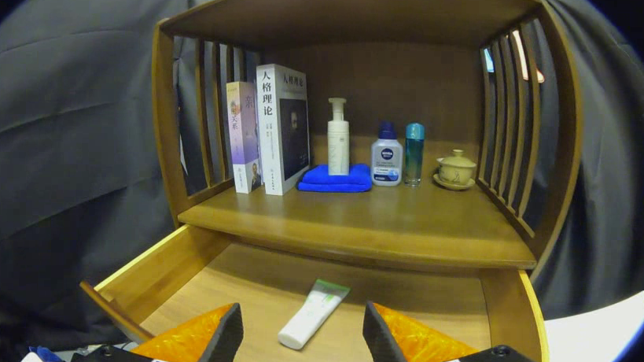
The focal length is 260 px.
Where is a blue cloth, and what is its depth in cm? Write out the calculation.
Pixel: (318, 181)
Endpoints: (301, 178), (370, 178)
Apparent span = 370 - 301 = 69 px
Physical span ≈ 12.8 cm
Depth = focal length * physical span / apparent span = 260 * 12.8 / 69 = 48.2 cm
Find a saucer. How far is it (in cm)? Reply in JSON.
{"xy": [447, 185], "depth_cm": 45.2}
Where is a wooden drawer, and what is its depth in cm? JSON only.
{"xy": [203, 271], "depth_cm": 42.3}
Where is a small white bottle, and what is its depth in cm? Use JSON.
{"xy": [388, 151], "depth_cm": 45.9}
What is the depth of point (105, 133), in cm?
64.9
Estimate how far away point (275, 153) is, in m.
0.427
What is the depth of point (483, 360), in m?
0.060
